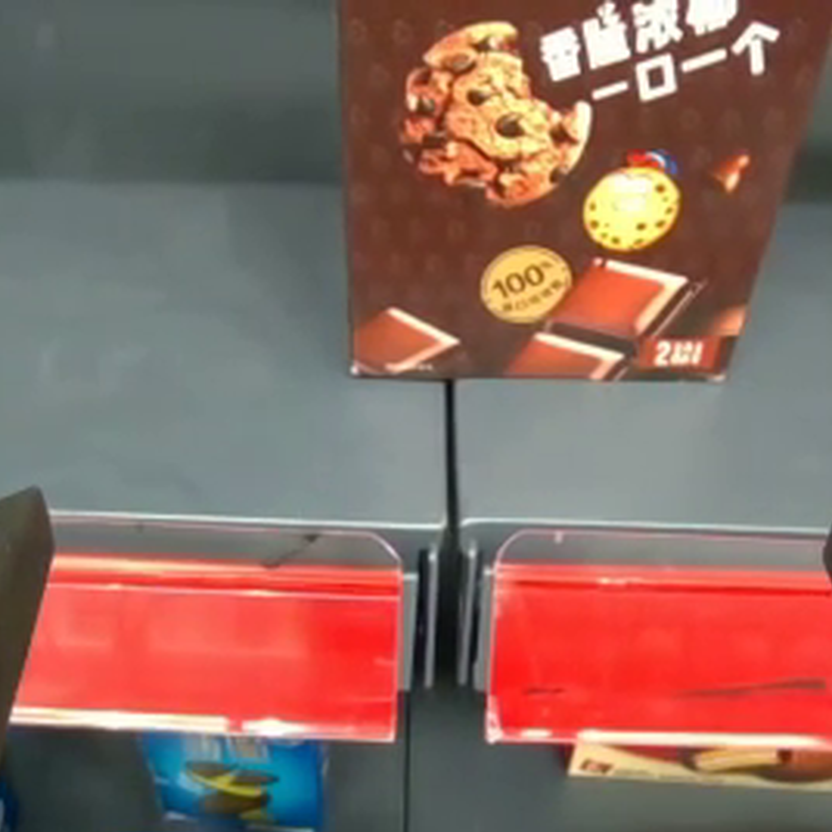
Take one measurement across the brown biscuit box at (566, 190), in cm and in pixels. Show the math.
Physical size ~ 9.3 cm
Edges: (346, 190), (783, 190)
Size in pixels = 783 - 346 = 437 px
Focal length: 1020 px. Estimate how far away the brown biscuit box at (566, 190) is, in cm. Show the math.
Depth = focal length * physical size / size in pixels = 1020 * 9.3 / 437 = 21.7 cm
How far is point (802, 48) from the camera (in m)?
0.195
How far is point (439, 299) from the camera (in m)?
0.236
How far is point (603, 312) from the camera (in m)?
0.237
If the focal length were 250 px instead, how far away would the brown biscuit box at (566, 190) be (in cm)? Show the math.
Depth = focal length * physical size / size in pixels = 250 * 9.3 / 437 = 5.3 cm
